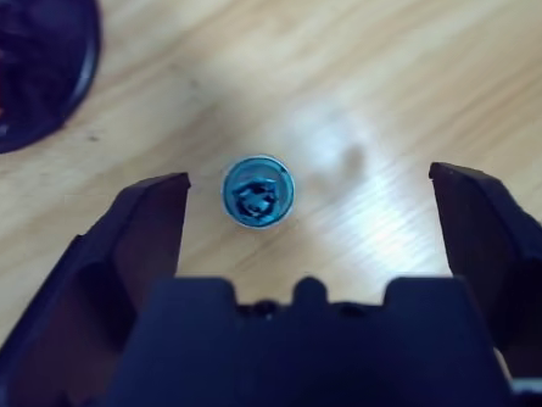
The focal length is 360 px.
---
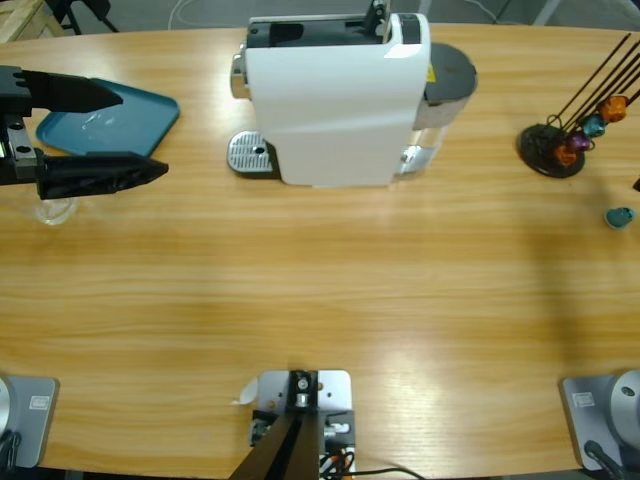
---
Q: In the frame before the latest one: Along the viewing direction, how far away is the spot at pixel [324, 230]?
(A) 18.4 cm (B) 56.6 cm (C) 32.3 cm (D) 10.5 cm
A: A
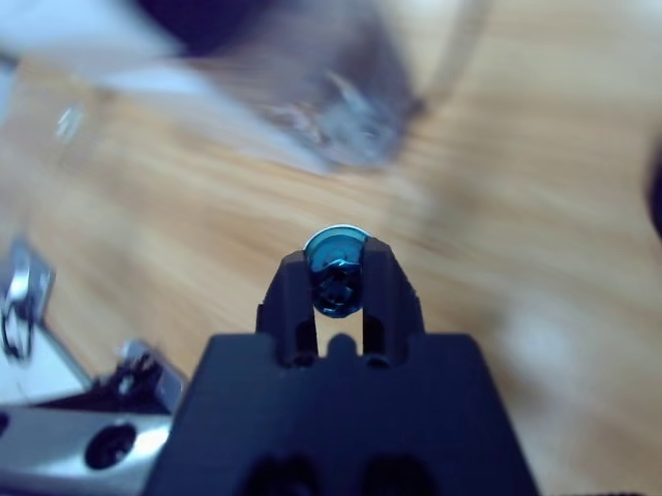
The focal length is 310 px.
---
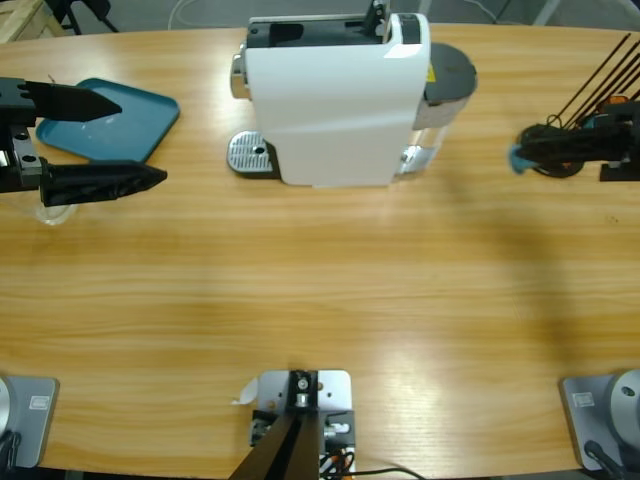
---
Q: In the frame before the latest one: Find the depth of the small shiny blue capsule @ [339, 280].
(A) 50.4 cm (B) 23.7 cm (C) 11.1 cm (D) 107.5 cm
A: C
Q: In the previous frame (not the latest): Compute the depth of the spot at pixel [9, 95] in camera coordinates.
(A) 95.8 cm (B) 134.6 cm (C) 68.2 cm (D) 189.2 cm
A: C
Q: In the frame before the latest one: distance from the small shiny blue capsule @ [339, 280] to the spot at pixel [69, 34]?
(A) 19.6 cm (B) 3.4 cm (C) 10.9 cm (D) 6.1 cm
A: A
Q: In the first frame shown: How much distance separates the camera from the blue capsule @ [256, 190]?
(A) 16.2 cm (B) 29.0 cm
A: A
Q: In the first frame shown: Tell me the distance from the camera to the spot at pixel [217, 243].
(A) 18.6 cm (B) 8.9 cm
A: A
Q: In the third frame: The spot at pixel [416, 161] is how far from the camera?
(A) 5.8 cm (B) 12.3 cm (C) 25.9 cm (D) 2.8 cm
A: C
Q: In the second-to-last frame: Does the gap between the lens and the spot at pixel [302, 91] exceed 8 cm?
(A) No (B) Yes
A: B
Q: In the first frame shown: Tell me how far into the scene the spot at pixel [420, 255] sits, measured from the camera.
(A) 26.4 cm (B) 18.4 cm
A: B
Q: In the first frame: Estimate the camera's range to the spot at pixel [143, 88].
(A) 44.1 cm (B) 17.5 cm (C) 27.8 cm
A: B
